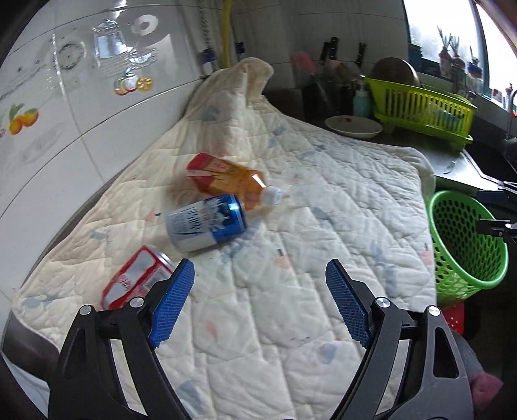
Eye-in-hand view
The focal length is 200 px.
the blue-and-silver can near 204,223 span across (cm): 6.4
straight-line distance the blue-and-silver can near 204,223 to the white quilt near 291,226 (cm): 12.6
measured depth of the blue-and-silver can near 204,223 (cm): 25.4
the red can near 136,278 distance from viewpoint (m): 0.190
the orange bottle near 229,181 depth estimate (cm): 31.1
